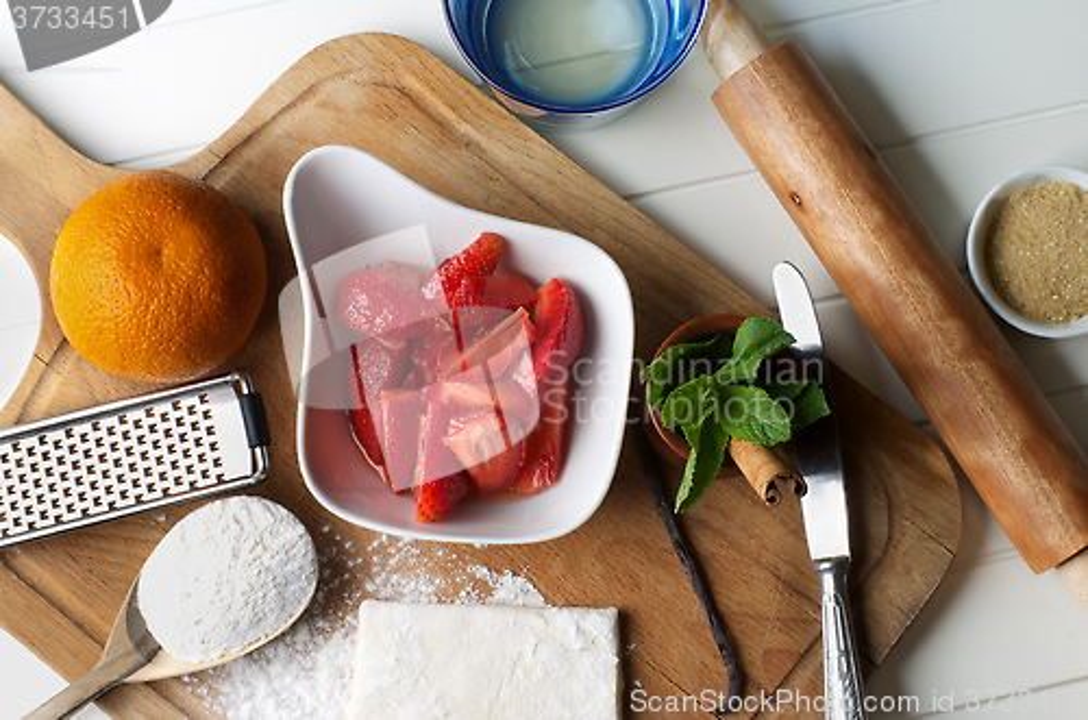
How wide is the small wooden bowl @ [660, 431] where the fingers would close on it? Answer: Probably around 5.5 centimeters.
Verify: width of the white ceramic dish @ [408, 229] > 20 centimeters? Answer: no
How far would I have to move to get from the sliced strawberry @ [368, 390] to the pile of flour @ [227, 577] in a straight line? Answer: Around 9.0 centimeters, point to point.
Do you know how wide the cinnamon stick is? Answer: Looks like 1.6 centimeters.
What's the minimum gripper opening that fits around the sliced strawberry @ [368, 390]? Answer: roughly 1.9 centimeters
